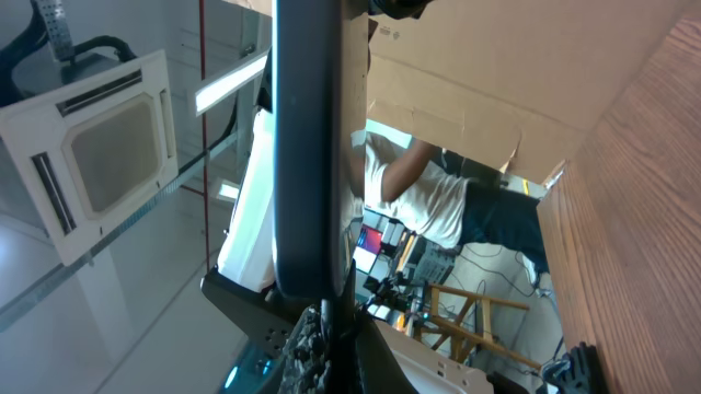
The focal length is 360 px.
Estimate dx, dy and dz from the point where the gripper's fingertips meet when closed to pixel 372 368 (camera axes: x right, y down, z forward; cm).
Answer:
(0.5, -0.5, -3.3)

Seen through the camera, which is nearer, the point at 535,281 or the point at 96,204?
the point at 96,204

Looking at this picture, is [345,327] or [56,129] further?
[56,129]

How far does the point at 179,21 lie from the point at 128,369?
3441mm

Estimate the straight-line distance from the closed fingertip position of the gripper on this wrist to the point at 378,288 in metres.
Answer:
2.010

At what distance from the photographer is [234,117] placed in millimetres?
3565

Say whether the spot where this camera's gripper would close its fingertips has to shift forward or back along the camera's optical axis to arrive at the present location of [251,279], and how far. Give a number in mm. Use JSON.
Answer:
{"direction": "forward", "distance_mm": 240}

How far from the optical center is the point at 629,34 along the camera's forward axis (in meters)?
0.623

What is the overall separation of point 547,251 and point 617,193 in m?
0.197

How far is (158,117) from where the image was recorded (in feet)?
7.399

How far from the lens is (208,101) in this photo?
2.595 metres

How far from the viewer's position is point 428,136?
842 mm

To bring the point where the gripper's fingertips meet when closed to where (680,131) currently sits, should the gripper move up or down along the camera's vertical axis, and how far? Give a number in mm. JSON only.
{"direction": "up", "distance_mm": 122}

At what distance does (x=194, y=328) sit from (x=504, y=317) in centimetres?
350.1

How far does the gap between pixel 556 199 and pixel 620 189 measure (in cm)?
20.9

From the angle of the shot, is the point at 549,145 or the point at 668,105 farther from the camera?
the point at 549,145

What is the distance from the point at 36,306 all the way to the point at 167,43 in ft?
6.839

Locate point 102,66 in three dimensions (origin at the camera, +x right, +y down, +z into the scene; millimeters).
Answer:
(-1268, -671, 1824)

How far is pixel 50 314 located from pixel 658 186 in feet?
11.478

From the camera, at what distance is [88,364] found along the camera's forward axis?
320.7cm

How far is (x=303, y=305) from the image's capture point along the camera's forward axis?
1.161ft

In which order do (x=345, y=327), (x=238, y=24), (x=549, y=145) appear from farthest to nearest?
(x=238, y=24), (x=549, y=145), (x=345, y=327)

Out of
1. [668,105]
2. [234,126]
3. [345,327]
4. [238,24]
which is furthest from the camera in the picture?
[234,126]

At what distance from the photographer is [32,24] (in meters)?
1.575

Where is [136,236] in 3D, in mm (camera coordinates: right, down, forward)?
(-1913, 376, 3207)

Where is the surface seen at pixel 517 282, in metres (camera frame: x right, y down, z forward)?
(1.328, 0.681, 2.758)

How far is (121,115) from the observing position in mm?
1946
